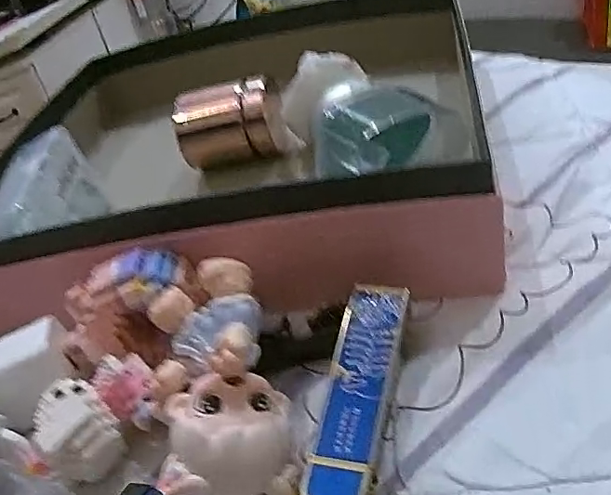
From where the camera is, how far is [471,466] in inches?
6.25

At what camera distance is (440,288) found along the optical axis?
0.212 meters

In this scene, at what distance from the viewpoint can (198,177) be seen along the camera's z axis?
33.0 cm

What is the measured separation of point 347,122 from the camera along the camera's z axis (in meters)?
0.230

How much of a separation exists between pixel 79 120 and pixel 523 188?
317 millimetres

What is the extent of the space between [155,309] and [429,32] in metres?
0.275

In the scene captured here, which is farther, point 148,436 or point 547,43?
point 547,43

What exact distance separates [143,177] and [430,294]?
212mm

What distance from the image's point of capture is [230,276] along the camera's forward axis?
0.625ft

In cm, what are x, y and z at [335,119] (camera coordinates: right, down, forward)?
(1.1, -5.3, 23.3)

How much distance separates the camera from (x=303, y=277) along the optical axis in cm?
21.7

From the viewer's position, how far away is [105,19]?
128.8 cm

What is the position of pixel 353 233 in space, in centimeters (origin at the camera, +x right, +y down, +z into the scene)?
(1.7, -0.5, 20.1)

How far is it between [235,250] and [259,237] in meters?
0.012

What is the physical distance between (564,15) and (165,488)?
1.402 m

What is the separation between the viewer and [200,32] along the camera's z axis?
1.301 feet

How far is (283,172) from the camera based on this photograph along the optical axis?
30.8cm

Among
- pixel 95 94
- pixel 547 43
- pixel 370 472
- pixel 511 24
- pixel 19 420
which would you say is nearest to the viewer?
pixel 370 472

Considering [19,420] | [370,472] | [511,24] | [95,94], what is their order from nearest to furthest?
[370,472] < [19,420] < [95,94] < [511,24]

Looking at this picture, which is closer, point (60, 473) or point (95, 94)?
point (60, 473)

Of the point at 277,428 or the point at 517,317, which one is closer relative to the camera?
the point at 277,428

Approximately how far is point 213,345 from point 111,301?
49 mm

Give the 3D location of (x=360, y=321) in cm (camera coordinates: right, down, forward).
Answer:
(1.8, 2.5, 18.9)
